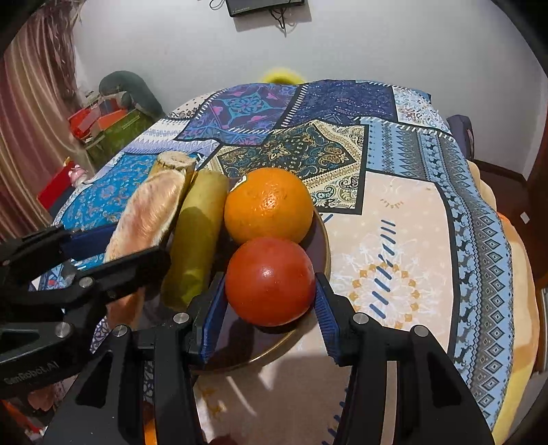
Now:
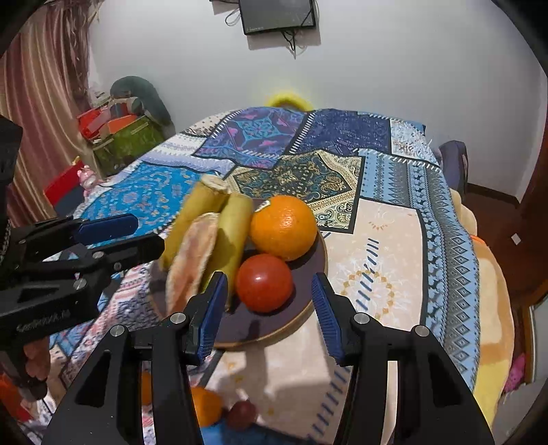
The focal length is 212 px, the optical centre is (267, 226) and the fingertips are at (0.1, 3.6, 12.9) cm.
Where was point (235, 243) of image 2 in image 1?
[206, 233]
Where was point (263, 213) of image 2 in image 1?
[238, 193]
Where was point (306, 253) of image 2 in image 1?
[301, 241]
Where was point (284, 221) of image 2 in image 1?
[265, 200]
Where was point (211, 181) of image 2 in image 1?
[171, 158]
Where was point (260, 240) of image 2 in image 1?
[236, 227]
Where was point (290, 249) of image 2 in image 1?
[277, 237]
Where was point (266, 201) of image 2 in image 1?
[243, 177]
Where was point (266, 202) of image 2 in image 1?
[243, 178]
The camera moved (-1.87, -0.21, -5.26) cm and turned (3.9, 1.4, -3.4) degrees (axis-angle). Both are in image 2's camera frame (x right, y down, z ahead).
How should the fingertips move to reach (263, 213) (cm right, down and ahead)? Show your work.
Match in image 1: (238, 193)
Lens distortion: small
With the camera's turn undone = (238, 193) rotated by (-3.9, -1.4, 3.4) degrees = (235, 206)
Parallax in x = 235 - 263 = -28 px
Pixels from centre = 235 - 267 = -32 px
Depth = (focal length × move right - pixels from centre × move ahead) / parallax = (212 × (-1.87) - (-32) × (-5.26)) / (-28) = (-396.44 - 168.32) / (-28) = -564.76 / (-28) = 20.2 cm
Right of the camera = (x - centre x) × depth / focal length = (263 - 267) × 20.2 / 212 = -0.4 cm
Down from the camera = (y - centre y) × depth / focal length = (213 - 226) × 20.2 / 212 = -1.2 cm
Offset = (right, down, depth) - fingertips = (-0.4, -1.2, 20.2) - (0.1, 3.6, 12.9) = (-0.5, -4.8, 7.3) cm
Between the fingers? no
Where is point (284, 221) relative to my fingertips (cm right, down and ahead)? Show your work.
Match in image 1: (265, 200)
Lens distortion: small
With the camera's turn undone = (265, 200) rotated by (-3.9, -1.4, 3.4) degrees = (261, 214)
Parallax in x = 261 - 284 = -23 px
Pixels from centre = 261 - 267 = -6 px
Depth = (focal length × move right - pixels from centre × move ahead) / parallax = (212 × (-1.87) - (-6) × (-5.26)) / (-23) = (-396.44 - 31.56) / (-23) = -428 / (-23) = 18.6 cm
Right of the camera = (x - centre x) × depth / focal length = (284 - 267) × 18.6 / 212 = 1.5 cm
Down from the camera = (y - centre y) × depth / focal length = (221 - 226) × 18.6 / 212 = -0.4 cm
Offset = (right, down, depth) - fingertips = (1.5, -0.4, 18.6) - (0.1, 3.6, 12.9) = (1.4, -4.0, 5.7) cm
Between the fingers? no
